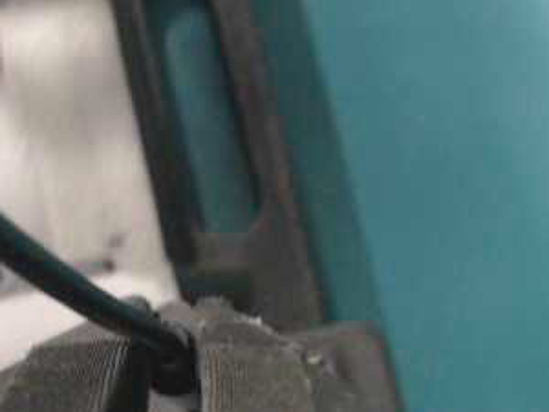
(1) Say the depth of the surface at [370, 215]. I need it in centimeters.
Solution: 27.8 centimeters
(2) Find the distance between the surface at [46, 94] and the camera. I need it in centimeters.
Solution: 25.3 centimeters
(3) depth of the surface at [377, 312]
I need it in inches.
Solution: 10.7 inches
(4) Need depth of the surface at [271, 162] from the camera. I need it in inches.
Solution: 10.7 inches
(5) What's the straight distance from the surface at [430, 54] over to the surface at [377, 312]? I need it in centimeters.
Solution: 6.4 centimeters
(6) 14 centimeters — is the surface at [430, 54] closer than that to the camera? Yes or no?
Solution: no
